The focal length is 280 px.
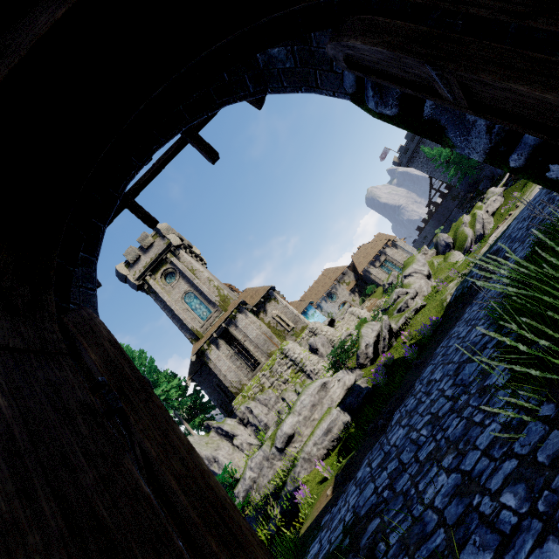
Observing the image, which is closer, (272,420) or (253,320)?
(272,420)

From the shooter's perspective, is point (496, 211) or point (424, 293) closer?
point (424, 293)

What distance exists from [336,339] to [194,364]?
15.2 metres

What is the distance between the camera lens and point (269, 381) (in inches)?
918

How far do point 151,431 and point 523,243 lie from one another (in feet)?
37.5

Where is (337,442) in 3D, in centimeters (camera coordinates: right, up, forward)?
(235, -658, 1129)

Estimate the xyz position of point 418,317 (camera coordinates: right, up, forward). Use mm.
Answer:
(7862, -2144, 15773)

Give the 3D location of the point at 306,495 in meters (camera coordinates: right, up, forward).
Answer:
(0.89, -7.22, 9.34)

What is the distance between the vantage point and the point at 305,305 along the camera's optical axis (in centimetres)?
4356

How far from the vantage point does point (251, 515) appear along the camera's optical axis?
9883 millimetres

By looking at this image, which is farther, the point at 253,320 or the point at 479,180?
the point at 479,180

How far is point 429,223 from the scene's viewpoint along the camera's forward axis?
6144 centimetres

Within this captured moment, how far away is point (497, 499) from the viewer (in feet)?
7.38

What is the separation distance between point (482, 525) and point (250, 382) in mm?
23277

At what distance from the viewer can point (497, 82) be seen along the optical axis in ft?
3.08

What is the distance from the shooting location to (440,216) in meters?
59.8

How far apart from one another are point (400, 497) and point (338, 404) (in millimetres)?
9263

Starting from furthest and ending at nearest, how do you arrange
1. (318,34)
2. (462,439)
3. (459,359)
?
(459,359) → (462,439) → (318,34)

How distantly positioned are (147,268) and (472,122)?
32757 mm

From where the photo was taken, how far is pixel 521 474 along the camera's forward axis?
7.24 feet

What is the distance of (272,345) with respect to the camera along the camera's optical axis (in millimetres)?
24625

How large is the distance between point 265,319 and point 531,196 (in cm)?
2217

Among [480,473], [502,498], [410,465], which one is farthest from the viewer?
[410,465]
